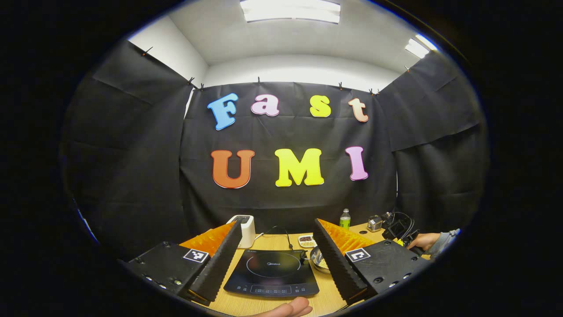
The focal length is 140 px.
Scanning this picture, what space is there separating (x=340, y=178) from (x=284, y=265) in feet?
2.460

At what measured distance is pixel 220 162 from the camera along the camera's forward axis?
0.905 meters

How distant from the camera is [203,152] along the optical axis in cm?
90.1

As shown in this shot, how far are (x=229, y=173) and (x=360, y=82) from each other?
2124mm

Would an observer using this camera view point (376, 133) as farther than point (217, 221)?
Yes

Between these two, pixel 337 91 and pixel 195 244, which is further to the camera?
pixel 337 91

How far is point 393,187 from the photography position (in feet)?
2.714

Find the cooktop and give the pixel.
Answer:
[272,273]

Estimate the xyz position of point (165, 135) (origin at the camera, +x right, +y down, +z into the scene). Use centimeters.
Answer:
(-79.7, -19.4, 71.9)

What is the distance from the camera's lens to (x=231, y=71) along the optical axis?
1.593 meters

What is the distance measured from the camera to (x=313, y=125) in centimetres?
100.4

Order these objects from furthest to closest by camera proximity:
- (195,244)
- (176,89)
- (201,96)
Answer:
1. (201,96)
2. (176,89)
3. (195,244)

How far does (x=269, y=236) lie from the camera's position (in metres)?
0.731

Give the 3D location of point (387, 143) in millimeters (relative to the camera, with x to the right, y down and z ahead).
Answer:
(901, -159, 927)

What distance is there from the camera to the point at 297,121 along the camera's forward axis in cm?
100.7

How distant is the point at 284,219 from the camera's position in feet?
2.820

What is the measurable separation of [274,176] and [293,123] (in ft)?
1.530

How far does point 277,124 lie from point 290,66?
137.5cm
